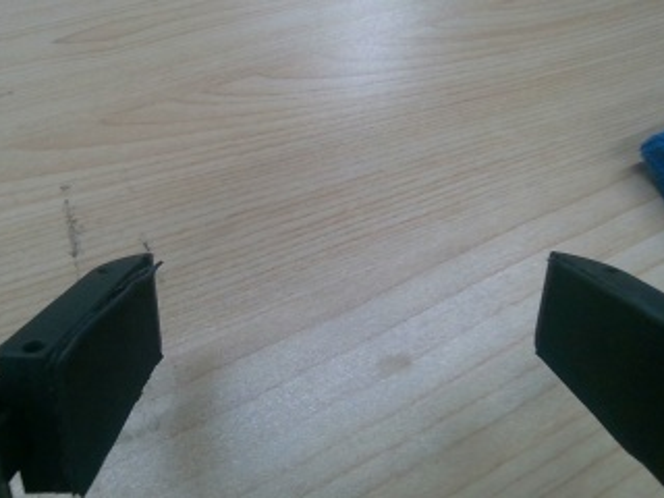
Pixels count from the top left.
### Who is nearer to the camera, the surface at [420, 335] or the surface at [86, 48]? Answer in a sentence.
Comparing the surface at [420, 335] with the surface at [86, 48], the nearer to the camera is the surface at [420, 335].

### How far away does the surface at [326, 46] sit from the point where this was shot? Roughly is fine. Answer in a sentence.
The photo places the surface at [326, 46] at a depth of 191 mm.

### What's the distance from my viewpoint to the surface at [544, 225]? Roughly is fine. Answer in a sentence.
The surface at [544, 225] sits 153 mm from the camera.

### Is the surface at [501, 86] nearer to the camera than the surface at [84, 181], or the other way round? Answer in a sentence.
Between the surface at [84, 181] and the surface at [501, 86], the one that comes first in depth is the surface at [84, 181].

### Is the camera more than 40 mm away from the surface at [146, 335]?
yep

### How distant is the surface at [86, 48] from the surface at [501, 86]? Roughly is fine. Answer in a sentence.
As the crow flies, the surface at [501, 86] to the surface at [86, 48] is 172 mm.

